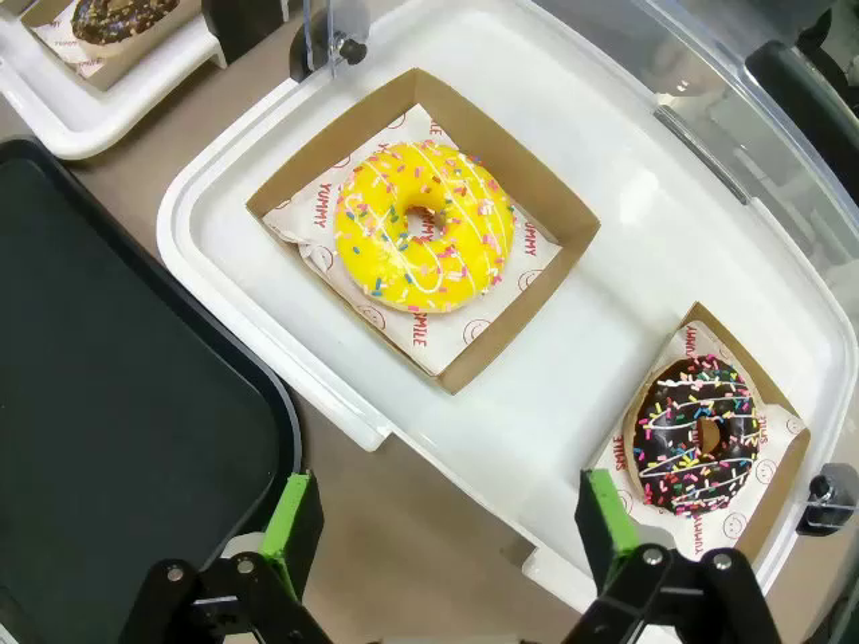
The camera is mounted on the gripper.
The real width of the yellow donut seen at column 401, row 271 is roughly 9 cm.
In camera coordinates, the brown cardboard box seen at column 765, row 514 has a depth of 25 cm.
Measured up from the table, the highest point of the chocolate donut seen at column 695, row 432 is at 4 cm.
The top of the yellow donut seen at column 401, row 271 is 4 cm above the table.
